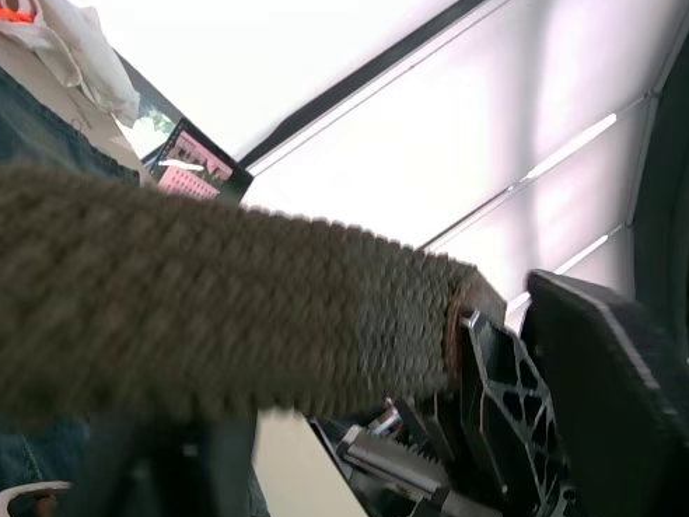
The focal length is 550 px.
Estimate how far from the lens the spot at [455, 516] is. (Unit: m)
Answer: ~0.139 metres
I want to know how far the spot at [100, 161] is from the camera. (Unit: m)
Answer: ~0.553 metres
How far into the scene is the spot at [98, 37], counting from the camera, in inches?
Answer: ~25.5 inches
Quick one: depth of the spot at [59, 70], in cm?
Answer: ~59.9 centimetres
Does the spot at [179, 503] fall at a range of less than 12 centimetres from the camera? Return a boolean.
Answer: true
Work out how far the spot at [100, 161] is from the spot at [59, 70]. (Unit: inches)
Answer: ~5.2 inches
